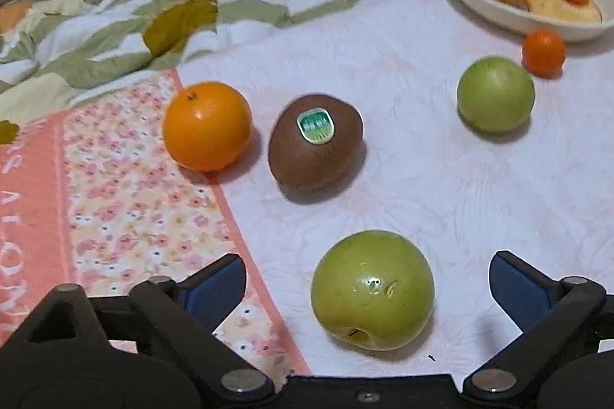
Suppose a haze effect is added that grows stronger toward the bottom of the picture; which of the kiwi or the green apple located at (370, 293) looks hazier?
[A] the kiwi [B] the green apple
B
Suppose the small orange located at (206, 132) got nudged directly away from the kiwi. Would it move to the right or left in the image?
[A] right [B] left
B
If objects were handed over in order from the top of the image to the bottom, which of the green apple or the small orange located at (206, 132) would be handed over last?
[A] the small orange [B] the green apple
B
To correct an aim that landed on the kiwi when the small orange located at (206, 132) was the target, which way in the image should it move, right or left?
[A] right [B] left
B
